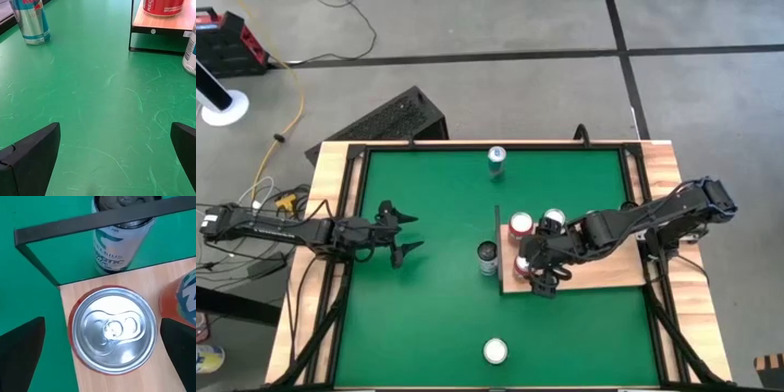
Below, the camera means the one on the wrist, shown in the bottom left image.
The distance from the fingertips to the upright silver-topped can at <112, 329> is 0.6 centimetres.
